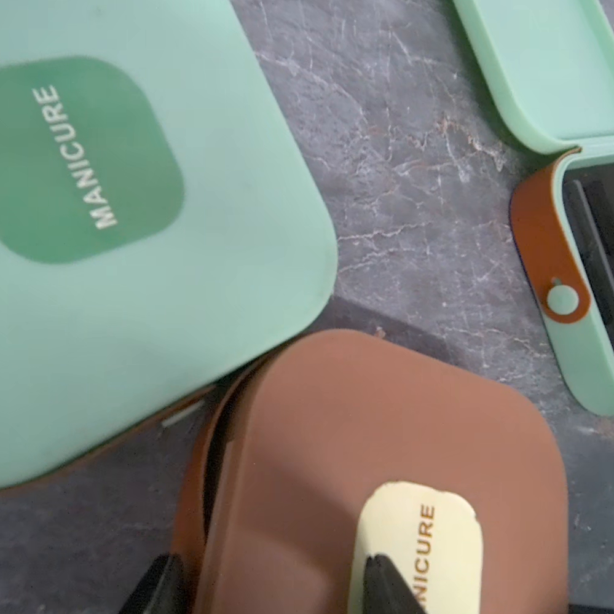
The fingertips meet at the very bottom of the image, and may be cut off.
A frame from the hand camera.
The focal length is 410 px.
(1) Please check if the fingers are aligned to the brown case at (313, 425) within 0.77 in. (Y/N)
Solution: N.
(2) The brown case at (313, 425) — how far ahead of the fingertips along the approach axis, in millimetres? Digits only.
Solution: 17
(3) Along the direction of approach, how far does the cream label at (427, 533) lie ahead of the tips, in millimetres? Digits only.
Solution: 10
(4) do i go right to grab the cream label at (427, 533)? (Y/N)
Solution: Y.
